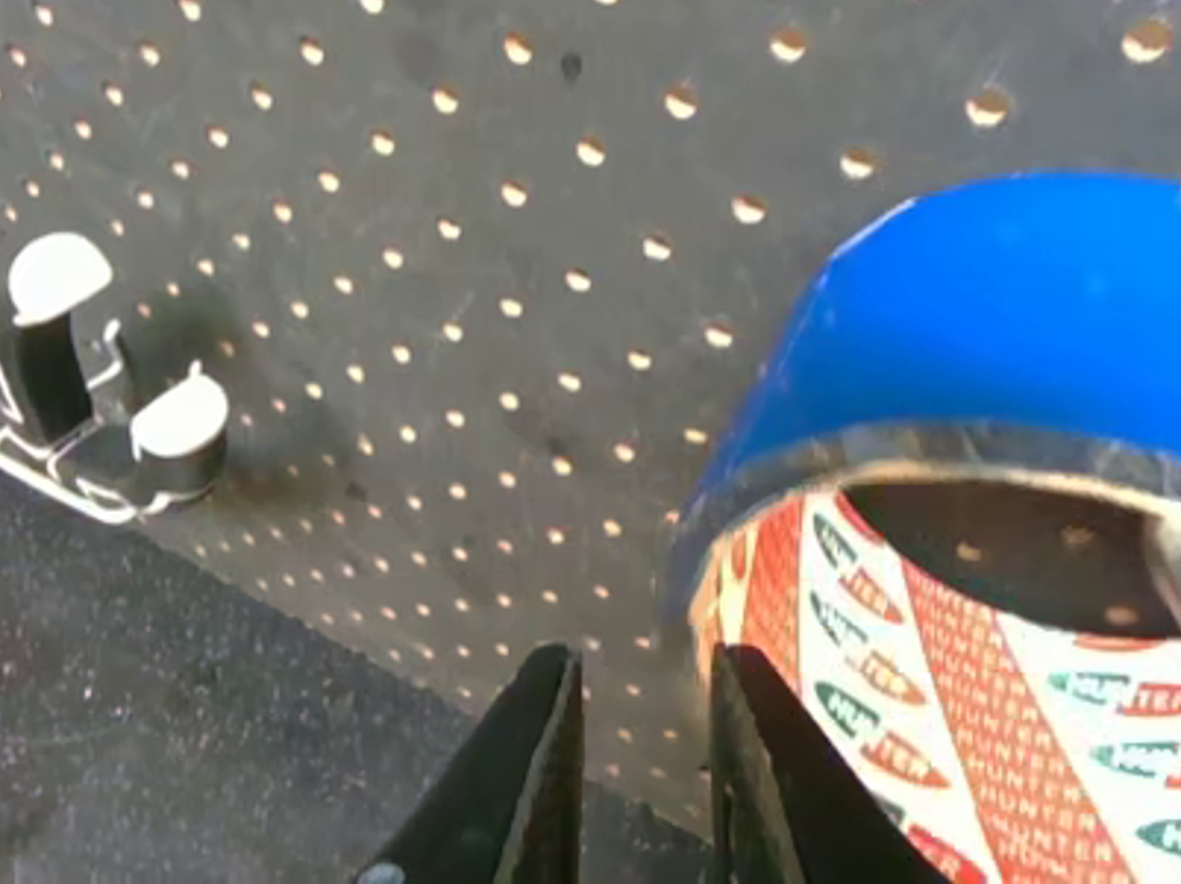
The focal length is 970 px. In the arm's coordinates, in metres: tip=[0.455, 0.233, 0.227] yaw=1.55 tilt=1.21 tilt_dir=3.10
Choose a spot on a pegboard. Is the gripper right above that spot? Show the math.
Pegboard: at (445, 180)
Where the gripper would land: below the picture
Gap right in the picture ≈ -0.036 m
Gap up in the picture ≈ 0.090 m
Picture right, in the arm's axes = (cos(yaw), sin(yaw)) = (cos(1.55), sin(1.55)) = (0.021, 1.000)
Picture up, in the arm's axes = (-sin(yaw), cos(yaw)) = (-1.000, 0.021)
Move = gap right × picture right + gap up × picture up = -0.036 × (0.021, 1.000) + 0.090 × (-1.000, 0.021) = (-0.091, -0.034) m
New position = tip + move = (0.455, 0.233) + (-0.091, -0.034) = (0.364, 0.199) m
Distance to move = √((-0.091)² + (-0.034)²) = 0.097 m
Lined up (within 0.02 m)? 0.097 ≥ 0.02, so no
